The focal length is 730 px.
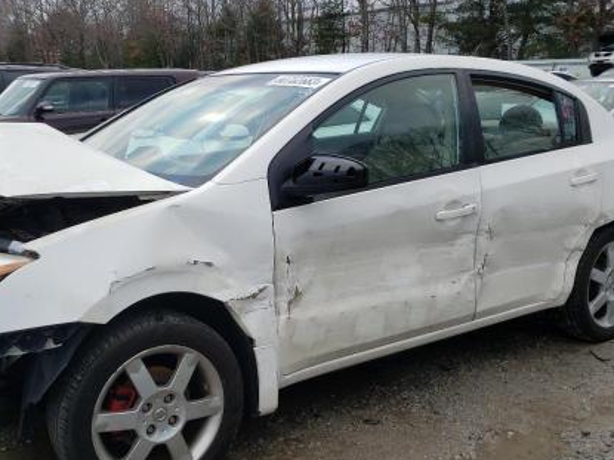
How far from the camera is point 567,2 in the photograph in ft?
122

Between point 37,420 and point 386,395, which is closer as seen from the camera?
point 37,420

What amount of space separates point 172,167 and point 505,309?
1.99 m

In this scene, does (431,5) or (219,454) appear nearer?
(219,454)

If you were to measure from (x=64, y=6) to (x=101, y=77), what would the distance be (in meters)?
55.3

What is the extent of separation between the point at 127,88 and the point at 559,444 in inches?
321

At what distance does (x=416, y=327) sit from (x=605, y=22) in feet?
125

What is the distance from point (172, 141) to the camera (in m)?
3.59

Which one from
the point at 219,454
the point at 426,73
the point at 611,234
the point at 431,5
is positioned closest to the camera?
the point at 219,454

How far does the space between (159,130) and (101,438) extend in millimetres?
1660

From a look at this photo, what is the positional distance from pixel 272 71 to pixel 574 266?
2092 mm

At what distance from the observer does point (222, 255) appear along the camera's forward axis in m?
2.91

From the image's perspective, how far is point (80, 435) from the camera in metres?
2.64

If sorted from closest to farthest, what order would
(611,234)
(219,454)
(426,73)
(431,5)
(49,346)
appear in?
(49,346)
(219,454)
(426,73)
(611,234)
(431,5)

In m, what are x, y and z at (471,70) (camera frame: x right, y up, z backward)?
(0.86, 0.84, -3.99)

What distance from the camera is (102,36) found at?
182 feet

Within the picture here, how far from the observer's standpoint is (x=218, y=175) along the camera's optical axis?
10.0 feet

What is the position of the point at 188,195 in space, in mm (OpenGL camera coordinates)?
(-471, 135, -2899)

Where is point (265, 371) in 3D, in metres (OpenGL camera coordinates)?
(-0.18, -0.60, -3.09)

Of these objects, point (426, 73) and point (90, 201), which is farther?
point (426, 73)

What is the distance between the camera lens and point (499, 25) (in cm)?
3803

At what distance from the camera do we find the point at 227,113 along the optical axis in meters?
3.57

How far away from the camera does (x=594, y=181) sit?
4.39m
